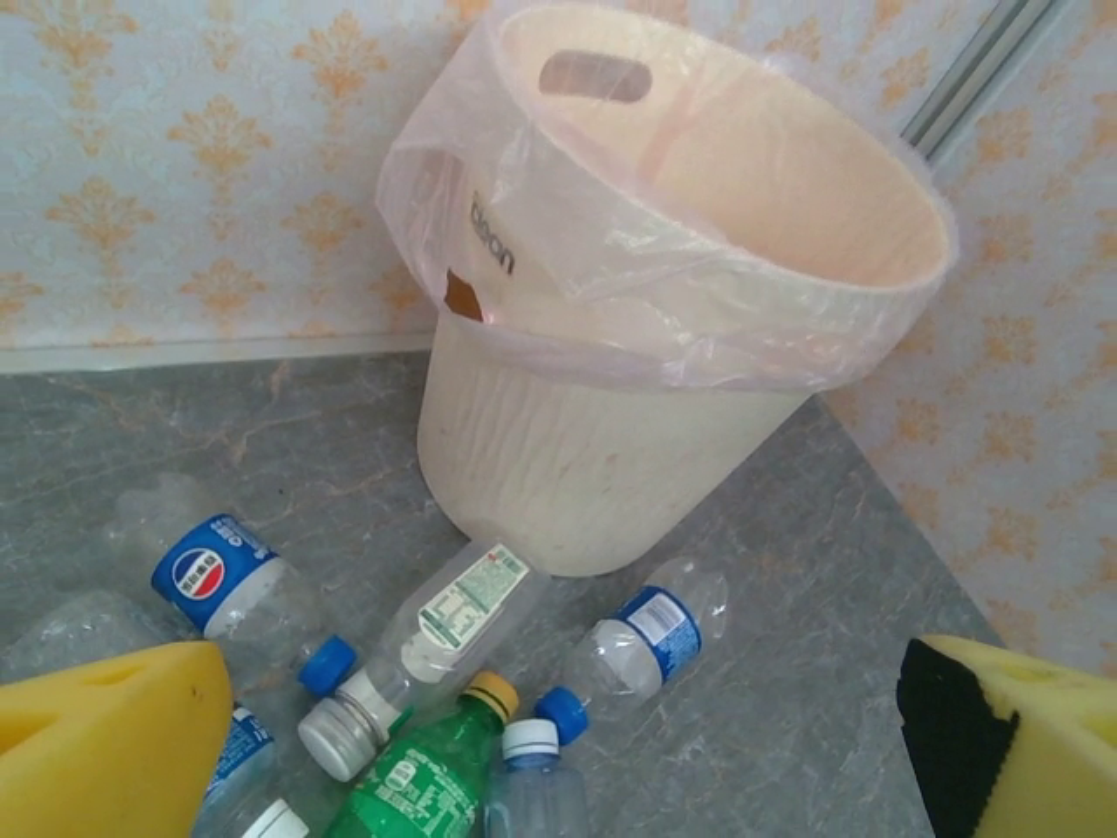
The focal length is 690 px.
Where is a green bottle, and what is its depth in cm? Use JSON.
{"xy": [424, 786], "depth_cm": 33.2}
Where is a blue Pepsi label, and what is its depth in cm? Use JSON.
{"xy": [250, 737], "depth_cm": 32.5}
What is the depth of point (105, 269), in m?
0.476
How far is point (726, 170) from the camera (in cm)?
49.5
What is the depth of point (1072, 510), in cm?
61.6
